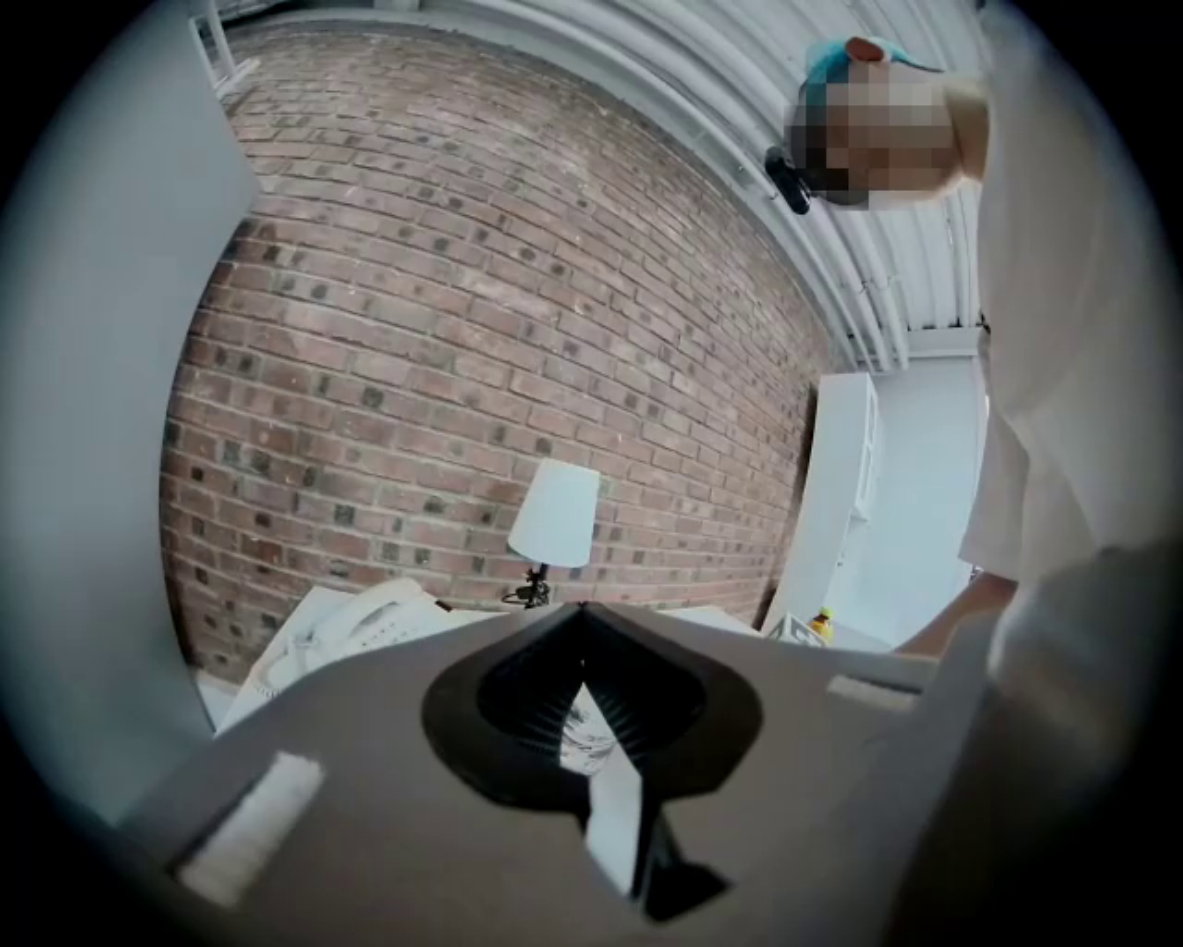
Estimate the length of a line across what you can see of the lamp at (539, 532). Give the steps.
Real size ~ 14.2 cm
Endpoints: (512, 529), (590, 540)
Size in pixels = sqrt((590 - 512)**2 + (540 - 529)**2) = 79 px
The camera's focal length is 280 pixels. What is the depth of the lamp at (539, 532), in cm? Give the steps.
Distance = focal length * real size / size in pixels = 280 * 14.2 / 79 = 50.3 cm
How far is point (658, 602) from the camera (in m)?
0.869
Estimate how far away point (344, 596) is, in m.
0.431
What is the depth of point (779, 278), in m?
1.077
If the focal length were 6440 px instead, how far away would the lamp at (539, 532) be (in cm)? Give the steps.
Distance = focal length * real size / size in pixels = 6440 * 14.2 / 79 = 1157.6 cm
